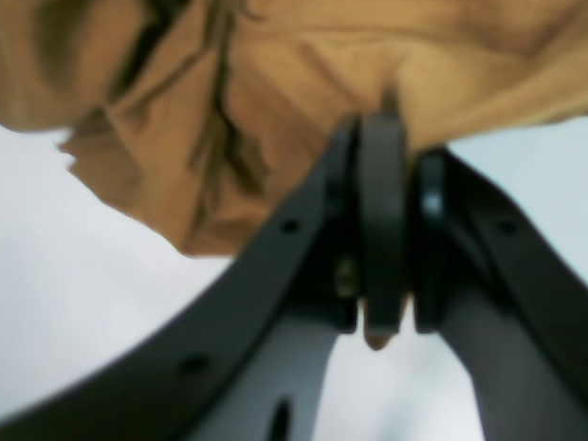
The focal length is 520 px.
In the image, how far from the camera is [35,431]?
0.057m

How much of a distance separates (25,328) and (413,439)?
25.1 cm

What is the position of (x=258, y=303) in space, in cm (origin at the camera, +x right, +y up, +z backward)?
(-0.4, -1.1, -7.2)

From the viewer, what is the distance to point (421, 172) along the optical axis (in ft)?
0.313

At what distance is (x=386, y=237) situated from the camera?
0.298ft

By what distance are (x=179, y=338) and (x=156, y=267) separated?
234 mm

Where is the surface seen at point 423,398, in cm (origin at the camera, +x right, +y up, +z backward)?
(5.3, -7.2, -21.1)

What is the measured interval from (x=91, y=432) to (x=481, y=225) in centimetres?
5.8

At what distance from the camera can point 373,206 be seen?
0.297 ft

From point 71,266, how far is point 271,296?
0.956ft

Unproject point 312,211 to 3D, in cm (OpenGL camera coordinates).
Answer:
(0.4, 0.2, -8.9)

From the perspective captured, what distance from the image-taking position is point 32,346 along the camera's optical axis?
1.134 feet

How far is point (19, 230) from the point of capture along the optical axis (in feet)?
1.233

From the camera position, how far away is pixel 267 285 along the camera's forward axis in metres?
0.075

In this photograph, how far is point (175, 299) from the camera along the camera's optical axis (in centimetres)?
28.2

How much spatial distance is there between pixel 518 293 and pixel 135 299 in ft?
0.854

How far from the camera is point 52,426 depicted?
5.8 cm

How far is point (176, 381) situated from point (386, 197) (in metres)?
0.046
